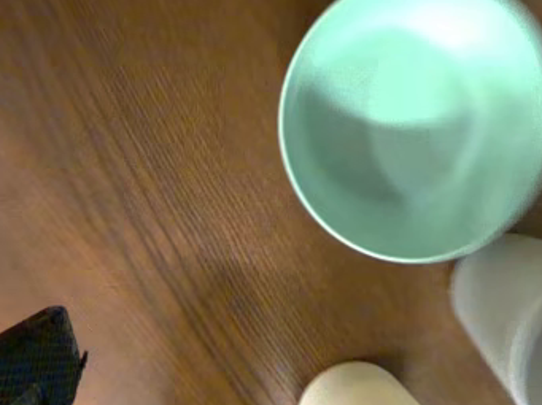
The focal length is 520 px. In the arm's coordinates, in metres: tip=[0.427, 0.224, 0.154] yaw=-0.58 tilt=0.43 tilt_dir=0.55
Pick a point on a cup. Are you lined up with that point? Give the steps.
Cup: pixel (523, 283)
Spot straight below the gripper: (264, 195)
Error right in the image ≈ 0.101 m
Error up in the image ≈ -0.028 m
Image right, in the arm's axes = (cos(yaw), sin(yaw)) = (cos(-0.58), sin(-0.58)) = (0.836, -0.548)
Image up, in the arm's axes = (-sin(yaw), cos(yaw)) = (0.548, 0.836)
Move = error right × image right + error up × image up = 0.101 × (0.836, -0.548) + (-0.028) × (0.548, 0.836) = (0.069, -0.079) m
New position = tip + move = (0.427, 0.224) + (0.069, -0.079) = (0.496, 0.145) m
Length of the move = √(0.069² + (-0.079)²) = 0.105 m
Lined up (within 0.02 m)? 0.105 ≥ 0.02, so no
